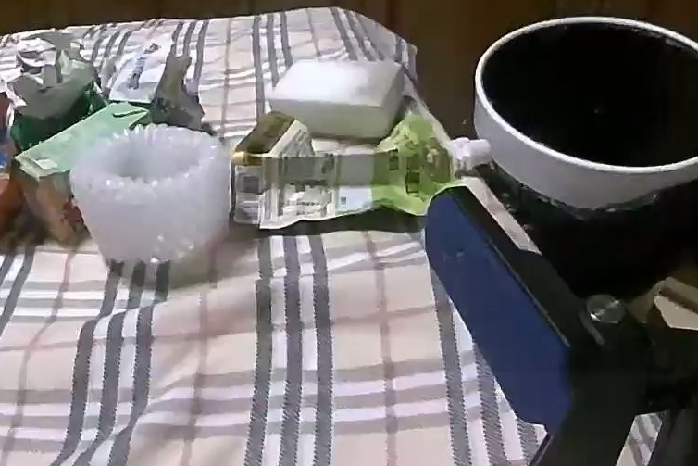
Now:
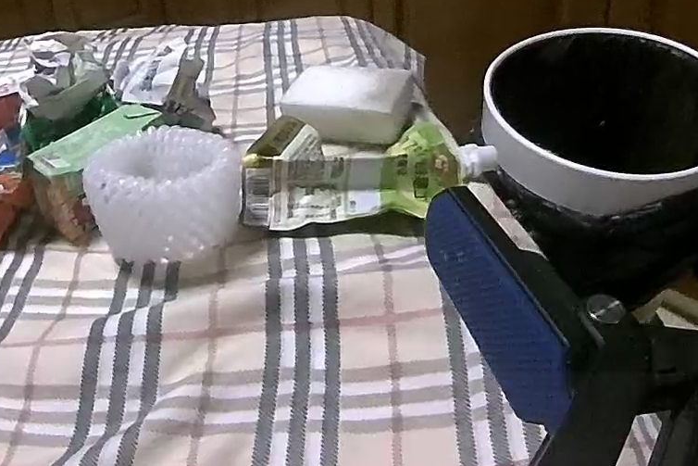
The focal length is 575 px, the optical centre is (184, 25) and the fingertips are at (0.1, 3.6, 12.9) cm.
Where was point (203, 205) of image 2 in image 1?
[191, 204]
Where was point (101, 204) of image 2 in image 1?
[89, 205]
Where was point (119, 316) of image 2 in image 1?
[110, 318]
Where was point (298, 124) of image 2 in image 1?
[288, 120]
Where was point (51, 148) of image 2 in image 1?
[39, 148]
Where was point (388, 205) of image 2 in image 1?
[379, 201]
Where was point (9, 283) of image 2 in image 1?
[0, 286]
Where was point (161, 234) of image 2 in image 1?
[151, 234]
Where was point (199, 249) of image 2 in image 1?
[190, 249]
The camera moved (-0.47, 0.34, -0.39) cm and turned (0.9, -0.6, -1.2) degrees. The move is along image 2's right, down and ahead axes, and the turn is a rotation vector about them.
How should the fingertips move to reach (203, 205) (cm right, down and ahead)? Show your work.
Same point in image 1: (191, 204)
Lens distortion: small
With the camera's turn undone = (191, 204) rotated by (-0.9, 0.6, 1.2) degrees = (193, 214)
Parallax in x = 193 - 203 = -10 px
Pixels from centre = 193 - 184 = 9 px
Depth = (focal length × move right - pixels from centre × move ahead) / parallax = (575 × (-0.47) - 9 × (-0.39)) / (-10) = (-270.25 - (-3.51)) / (-10) = -266.74 / (-10) = 26.7 cm
Right of the camera ≈ 0.9 cm
Down from the camera ≈ 8.6 cm
From the fingertips = (right, down, depth) - fingertips = (0.9, 8.6, 26.7) - (0.1, 3.6, 12.9) = (0.8, 5.0, 13.8) cm
Would closing now pinch that exact spot? no
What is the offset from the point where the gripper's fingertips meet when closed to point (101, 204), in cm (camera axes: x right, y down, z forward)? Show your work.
Same point in image 1: (89, 205)
Lens distortion: too large to triangulate
Estimated depth ≈ 27.2 cm
Right of the camera ≈ -4.1 cm
Down from the camera ≈ 8.8 cm
From the fingertips = (right, down, depth) - fingertips = (-4.1, 8.8, 27.2) - (0.1, 3.6, 12.9) = (-4.2, 5.2, 14.3) cm
Would closing now pinch that exact spot? no
